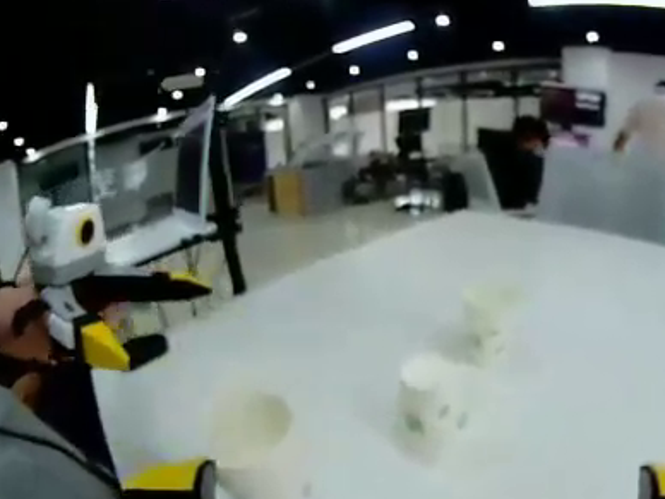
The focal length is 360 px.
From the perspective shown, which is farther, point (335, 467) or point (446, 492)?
point (335, 467)

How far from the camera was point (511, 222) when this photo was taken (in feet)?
3.44

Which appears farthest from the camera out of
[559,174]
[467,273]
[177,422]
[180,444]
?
[559,174]

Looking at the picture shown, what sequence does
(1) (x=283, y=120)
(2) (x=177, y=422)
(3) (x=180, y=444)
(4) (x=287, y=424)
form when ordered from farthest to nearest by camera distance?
(1) (x=283, y=120) → (2) (x=177, y=422) → (3) (x=180, y=444) → (4) (x=287, y=424)

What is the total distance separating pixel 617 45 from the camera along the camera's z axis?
129.83 inches

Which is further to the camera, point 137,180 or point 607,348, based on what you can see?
point 137,180

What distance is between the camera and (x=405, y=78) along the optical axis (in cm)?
577.5

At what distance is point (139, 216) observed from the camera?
5.91 meters

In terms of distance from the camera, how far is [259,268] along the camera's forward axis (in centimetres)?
367.2

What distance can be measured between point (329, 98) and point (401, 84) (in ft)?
4.46

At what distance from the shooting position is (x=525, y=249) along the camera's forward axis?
2.570ft

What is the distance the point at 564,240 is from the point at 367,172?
5351 millimetres

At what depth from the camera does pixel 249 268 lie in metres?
3.71

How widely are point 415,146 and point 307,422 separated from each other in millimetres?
5164

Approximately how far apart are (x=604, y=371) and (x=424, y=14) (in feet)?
16.06

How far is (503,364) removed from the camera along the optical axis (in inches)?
15.06

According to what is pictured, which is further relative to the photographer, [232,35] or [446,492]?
[232,35]

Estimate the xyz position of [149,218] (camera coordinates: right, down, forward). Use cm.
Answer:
(-331.3, -65.6, 597.6)

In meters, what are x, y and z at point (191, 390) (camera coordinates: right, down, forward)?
(-0.197, 0.174, 0.436)

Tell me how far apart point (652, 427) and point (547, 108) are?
2931mm

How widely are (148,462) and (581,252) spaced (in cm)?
92.5

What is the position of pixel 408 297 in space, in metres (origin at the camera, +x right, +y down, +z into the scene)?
(0.129, 0.081, 0.606)

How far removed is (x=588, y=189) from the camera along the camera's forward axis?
0.91 meters
